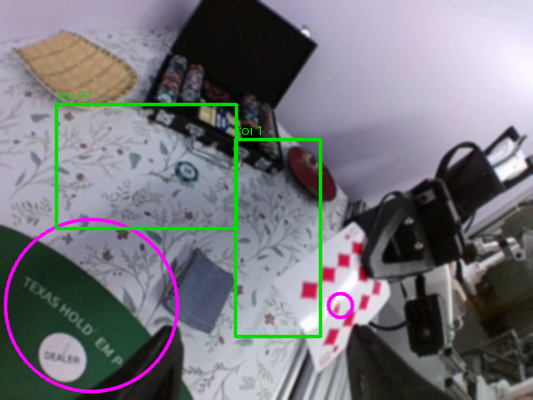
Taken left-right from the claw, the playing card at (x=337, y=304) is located 3.9 cm to the right.
